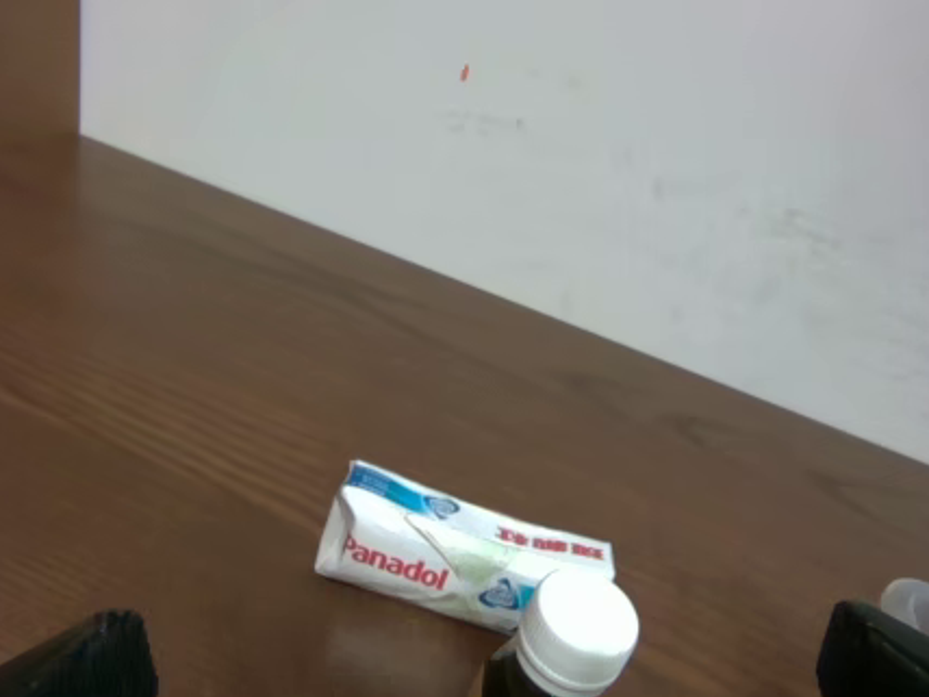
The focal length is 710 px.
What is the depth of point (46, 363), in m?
0.39
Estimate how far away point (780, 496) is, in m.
0.49
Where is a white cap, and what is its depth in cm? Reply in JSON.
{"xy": [578, 630], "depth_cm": 18.3}
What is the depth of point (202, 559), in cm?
30.7
